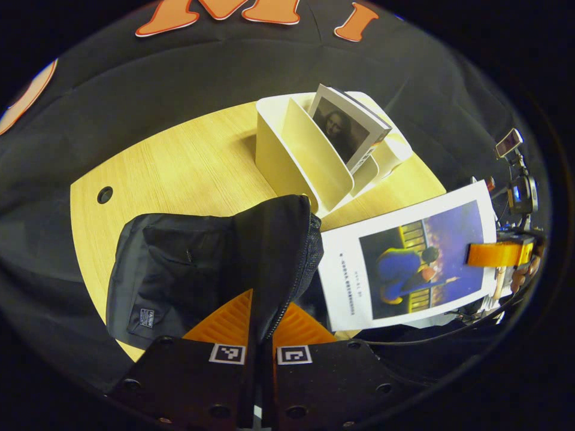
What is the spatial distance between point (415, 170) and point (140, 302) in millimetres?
940

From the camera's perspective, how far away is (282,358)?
5.9cm

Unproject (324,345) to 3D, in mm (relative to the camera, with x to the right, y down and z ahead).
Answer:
(20, 66, 67)

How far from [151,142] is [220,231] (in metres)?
0.422

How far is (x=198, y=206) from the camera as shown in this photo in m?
0.400

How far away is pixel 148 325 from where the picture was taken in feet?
0.729

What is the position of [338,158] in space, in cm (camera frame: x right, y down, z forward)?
(9.6, -11.7, 32.7)

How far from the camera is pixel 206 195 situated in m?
0.414

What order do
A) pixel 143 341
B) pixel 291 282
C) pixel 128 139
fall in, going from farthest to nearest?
pixel 128 139
pixel 143 341
pixel 291 282

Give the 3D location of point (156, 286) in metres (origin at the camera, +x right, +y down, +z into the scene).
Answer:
(-0.234, 0.148, 0.265)

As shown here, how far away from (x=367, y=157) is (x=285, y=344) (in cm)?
37.4

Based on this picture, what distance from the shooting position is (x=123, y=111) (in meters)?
0.279

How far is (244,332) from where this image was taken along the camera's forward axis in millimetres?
82

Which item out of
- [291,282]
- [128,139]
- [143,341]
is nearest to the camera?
[291,282]

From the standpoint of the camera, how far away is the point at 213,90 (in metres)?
0.430

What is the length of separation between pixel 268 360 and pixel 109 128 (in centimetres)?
61.5

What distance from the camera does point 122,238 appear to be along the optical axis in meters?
0.272

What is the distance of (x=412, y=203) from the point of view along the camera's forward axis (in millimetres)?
542

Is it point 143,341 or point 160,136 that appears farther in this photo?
point 160,136

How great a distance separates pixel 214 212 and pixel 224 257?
13.3cm

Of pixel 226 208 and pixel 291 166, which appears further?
pixel 226 208

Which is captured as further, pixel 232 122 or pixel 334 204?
pixel 232 122

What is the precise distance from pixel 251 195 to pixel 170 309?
32.5cm
